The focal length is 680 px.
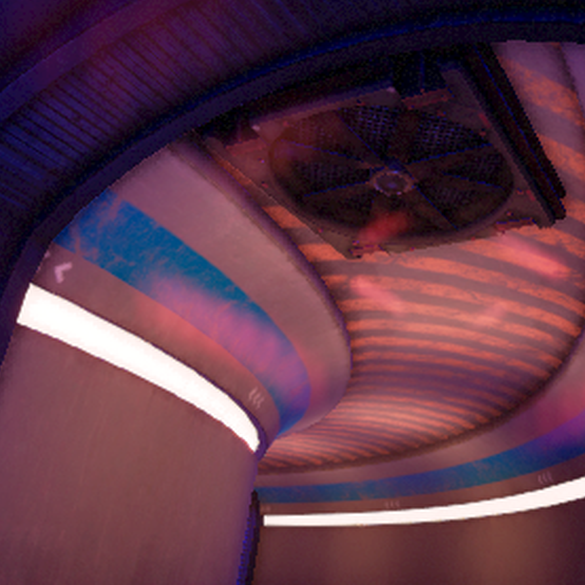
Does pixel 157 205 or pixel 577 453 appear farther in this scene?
pixel 577 453

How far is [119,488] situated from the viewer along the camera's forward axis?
16.9m

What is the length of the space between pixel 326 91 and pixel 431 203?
13.0 ft

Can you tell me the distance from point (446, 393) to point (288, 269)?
15712mm

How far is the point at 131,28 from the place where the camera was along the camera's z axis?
11.4 metres

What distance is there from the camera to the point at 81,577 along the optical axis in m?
15.8

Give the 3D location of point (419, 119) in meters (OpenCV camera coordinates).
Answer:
(2.40, -3.24, 12.34)

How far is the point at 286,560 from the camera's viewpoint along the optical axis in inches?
2078

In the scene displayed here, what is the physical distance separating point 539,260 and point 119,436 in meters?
11.5

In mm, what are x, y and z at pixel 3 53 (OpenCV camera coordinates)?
(-4567, -3951, 12413)

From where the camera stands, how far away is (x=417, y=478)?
42.9m

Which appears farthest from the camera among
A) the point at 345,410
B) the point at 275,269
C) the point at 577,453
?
the point at 345,410

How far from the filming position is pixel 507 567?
3427 centimetres

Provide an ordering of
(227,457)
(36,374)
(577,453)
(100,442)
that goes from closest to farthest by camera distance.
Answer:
(36,374), (100,442), (227,457), (577,453)

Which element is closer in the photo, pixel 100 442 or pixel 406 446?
pixel 100 442

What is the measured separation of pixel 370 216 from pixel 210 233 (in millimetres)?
3750

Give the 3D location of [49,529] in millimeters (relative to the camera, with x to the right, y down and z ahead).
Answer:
(-4666, 4765, 15217)

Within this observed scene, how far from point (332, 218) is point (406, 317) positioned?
8.02 m

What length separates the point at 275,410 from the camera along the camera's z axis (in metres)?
25.9

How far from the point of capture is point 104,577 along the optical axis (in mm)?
16451

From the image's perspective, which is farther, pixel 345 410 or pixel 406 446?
pixel 406 446

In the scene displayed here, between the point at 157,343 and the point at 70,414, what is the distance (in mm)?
2737

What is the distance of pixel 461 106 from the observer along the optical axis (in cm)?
1119
